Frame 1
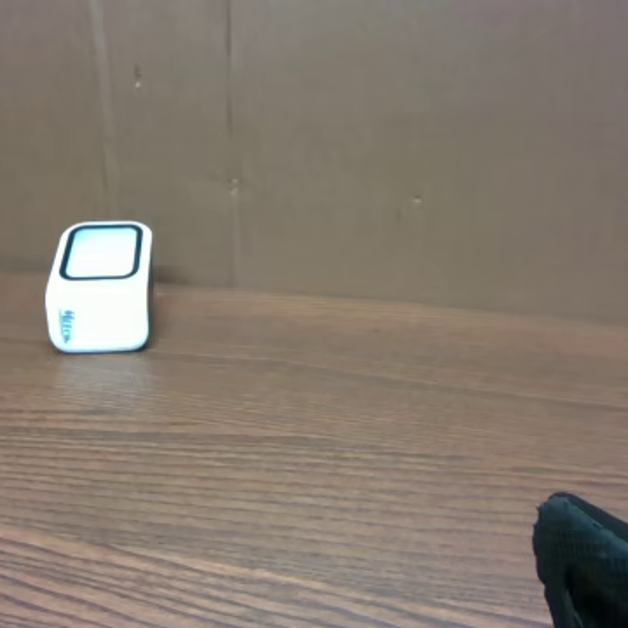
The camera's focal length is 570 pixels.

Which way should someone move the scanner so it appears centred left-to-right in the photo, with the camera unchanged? right
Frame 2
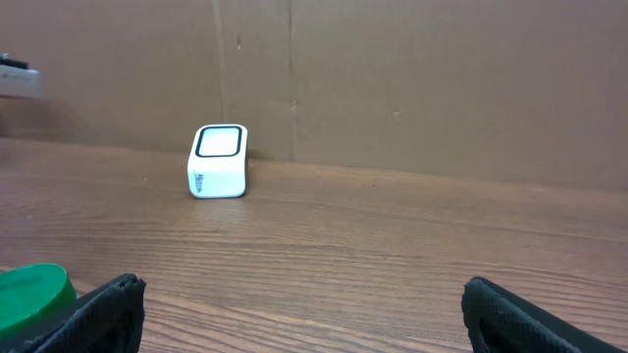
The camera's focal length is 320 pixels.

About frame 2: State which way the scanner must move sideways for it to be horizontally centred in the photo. right
